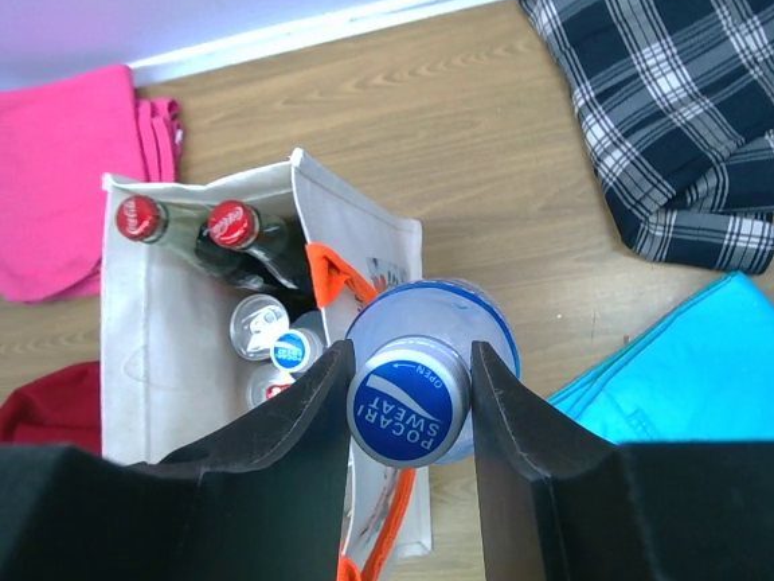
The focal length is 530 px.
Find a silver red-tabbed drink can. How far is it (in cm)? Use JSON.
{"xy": [261, 319], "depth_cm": 43.8}
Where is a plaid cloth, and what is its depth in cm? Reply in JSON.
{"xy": [688, 61], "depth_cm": 49.3}
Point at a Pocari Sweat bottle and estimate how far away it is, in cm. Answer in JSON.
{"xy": [395, 428], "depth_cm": 12.8}
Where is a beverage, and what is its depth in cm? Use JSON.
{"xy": [175, 226], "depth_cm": 33.2}
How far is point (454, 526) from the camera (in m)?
0.53
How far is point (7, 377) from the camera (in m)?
0.67
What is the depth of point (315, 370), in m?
0.12
